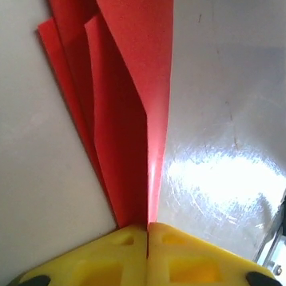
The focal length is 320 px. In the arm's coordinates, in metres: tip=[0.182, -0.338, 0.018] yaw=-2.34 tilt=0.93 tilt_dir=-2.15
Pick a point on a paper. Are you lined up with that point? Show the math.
Paper: at (127, 69)
Where the gripper would land if lowered straight down: (134, 234)
Gap right in the image ≈ -0.007 m
Gap up in the image ≈ 0.050 m
Image right, in the arm's axes = (cos(yaw), sin(yaw)) = (cos(-2.34), sin(-2.34)) = (-0.696, -0.718)
Image up, in the arm's axes = (-sin(yaw), cos(yaw)) = (0.718, -0.696)
Move = gap right · image right + gap up · image up = -0.007 · (-0.696, -0.718) + 0.050 · (0.718, -0.696) = (0.041, -0.030) m
Goal = tip + move = (0.182, -0.338) + (0.041, -0.030) = (0.223, -0.368) m
Distance to move = √(0.041² + (-0.030)²) = 0.051 m
Lined up (within 0.02 m)? 0.051 ≥ 0.02, so no
